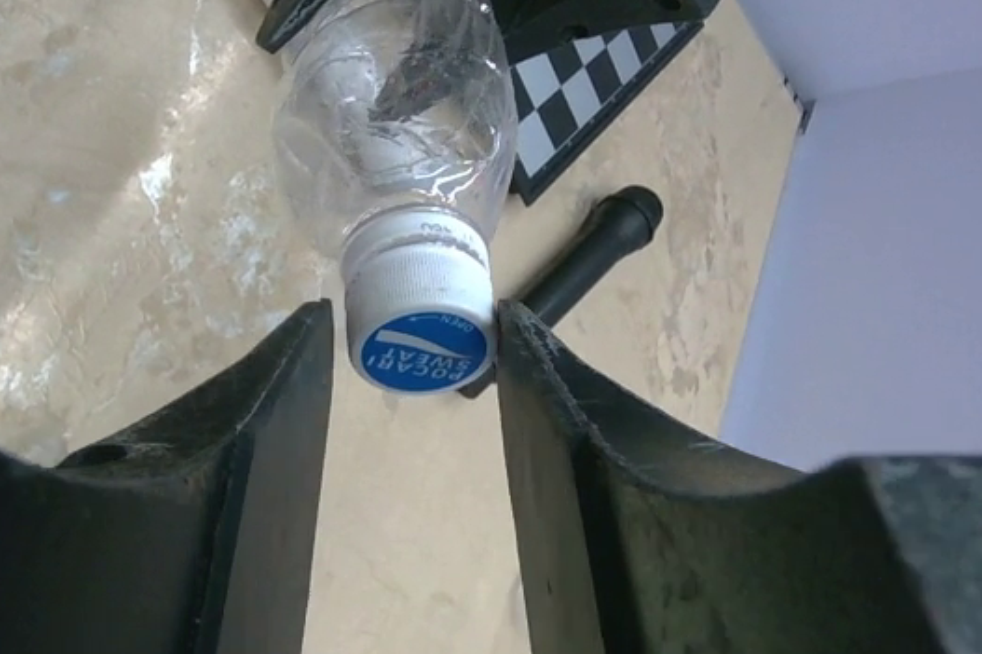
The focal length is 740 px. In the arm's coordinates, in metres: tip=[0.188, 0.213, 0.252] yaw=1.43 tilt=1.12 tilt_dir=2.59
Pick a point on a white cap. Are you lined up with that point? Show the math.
White cap: at (414, 261)
Going straight down, the gripper lands at: (412, 319)
Error right in the picture: about -0.007 m
Error up in the picture: about 0.011 m
Picture right, in the arm's axes = (cos(yaw), sin(yaw)) = (cos(1.43), sin(1.43)) = (0.140, 0.990)
Picture up, in the arm's axes = (-sin(yaw), cos(yaw)) = (-0.990, 0.140)
Move = error right * picture right + error up * picture up = -0.007 * (0.140, 0.990) + 0.011 * (-0.990, 0.140) = (-0.012, -0.005) m
Goal = tip + move = (0.188, 0.213) + (-0.012, -0.005) = (0.176, 0.208) m
Distance to move = sqrt((-0.012)^2 + (-0.005)^2) = 0.013 m
Lined up (within 0.02 m)? 0.013 < 0.02, so yes
